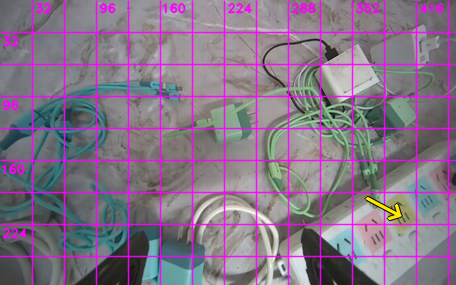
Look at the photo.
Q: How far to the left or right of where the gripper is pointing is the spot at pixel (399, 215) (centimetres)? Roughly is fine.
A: 21 to the right
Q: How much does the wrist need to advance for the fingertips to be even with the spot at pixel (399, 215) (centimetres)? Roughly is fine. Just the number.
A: 7
